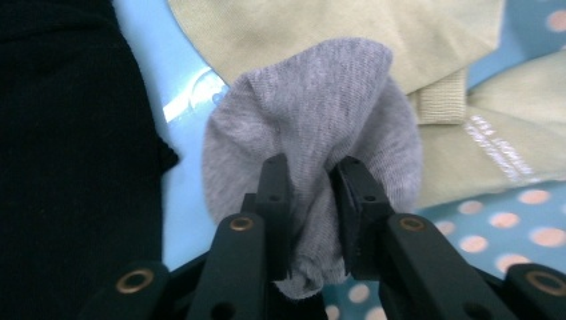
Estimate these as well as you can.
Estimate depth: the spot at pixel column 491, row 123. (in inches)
I'd say 4.5in.
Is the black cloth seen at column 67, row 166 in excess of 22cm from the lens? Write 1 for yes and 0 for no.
0
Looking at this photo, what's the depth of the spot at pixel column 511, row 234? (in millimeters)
About 100mm from the camera.
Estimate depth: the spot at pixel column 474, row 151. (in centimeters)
Close to 11.4cm.
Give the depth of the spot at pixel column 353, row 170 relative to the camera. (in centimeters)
Its depth is about 9.1cm.
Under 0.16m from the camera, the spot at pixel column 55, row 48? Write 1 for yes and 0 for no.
1
